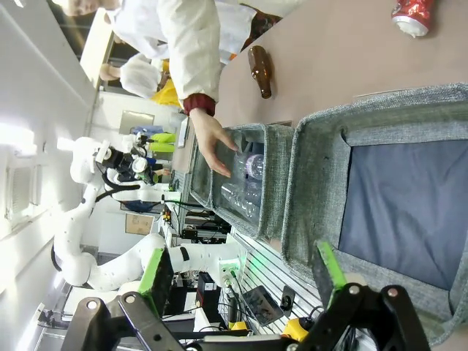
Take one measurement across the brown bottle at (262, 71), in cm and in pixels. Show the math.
Actual span ≈ 5.4 cm
Endpoints: (251, 74), (271, 69)
Span in the image = sqrt((271 - 251)^2 + (74 - 69)^2) = 21 px
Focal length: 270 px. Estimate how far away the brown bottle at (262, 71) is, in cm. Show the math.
Distance from the camera = focal length * actual span / span in the image = 270 * 5.4 / 21 = 69.4 cm
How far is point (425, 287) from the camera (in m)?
0.22
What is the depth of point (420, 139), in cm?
26.1
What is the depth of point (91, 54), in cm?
396.1
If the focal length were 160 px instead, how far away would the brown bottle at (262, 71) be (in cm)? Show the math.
Distance from the camera = focal length * actual span / span in the image = 160 * 5.4 / 21 = 41.1 cm
